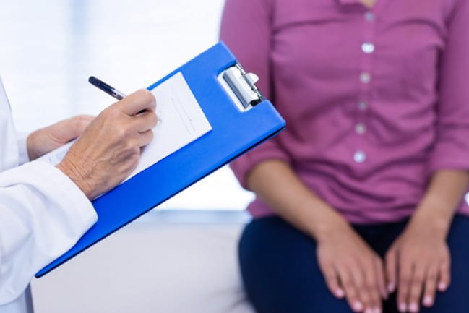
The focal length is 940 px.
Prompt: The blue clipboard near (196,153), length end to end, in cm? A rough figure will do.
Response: 32

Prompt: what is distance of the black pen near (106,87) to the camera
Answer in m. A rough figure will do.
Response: 1.08

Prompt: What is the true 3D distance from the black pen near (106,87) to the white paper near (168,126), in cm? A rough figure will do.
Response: 9

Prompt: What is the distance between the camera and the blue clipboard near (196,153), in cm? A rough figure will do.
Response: 101

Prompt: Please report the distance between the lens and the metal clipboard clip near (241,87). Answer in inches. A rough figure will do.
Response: 41

